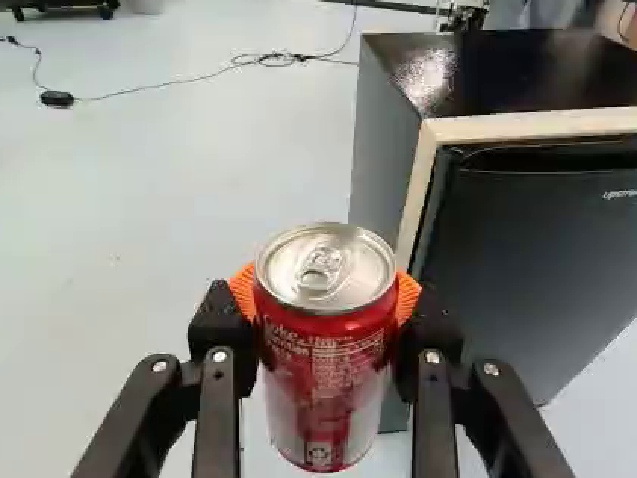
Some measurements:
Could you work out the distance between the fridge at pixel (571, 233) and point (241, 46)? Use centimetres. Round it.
313 centimetres.
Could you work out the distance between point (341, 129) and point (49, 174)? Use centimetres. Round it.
142 centimetres.
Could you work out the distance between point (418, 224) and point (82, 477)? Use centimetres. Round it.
41 centimetres.
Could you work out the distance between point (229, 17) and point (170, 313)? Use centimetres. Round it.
351 centimetres.
